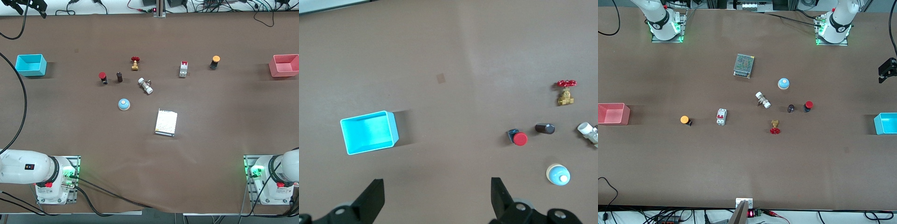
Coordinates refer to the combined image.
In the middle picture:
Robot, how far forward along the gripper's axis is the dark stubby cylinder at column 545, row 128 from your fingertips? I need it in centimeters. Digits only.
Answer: 35.0
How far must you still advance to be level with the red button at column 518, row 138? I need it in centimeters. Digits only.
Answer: 33.4
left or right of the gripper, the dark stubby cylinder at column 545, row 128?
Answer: right
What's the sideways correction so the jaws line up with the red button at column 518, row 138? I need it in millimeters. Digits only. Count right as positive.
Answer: 199
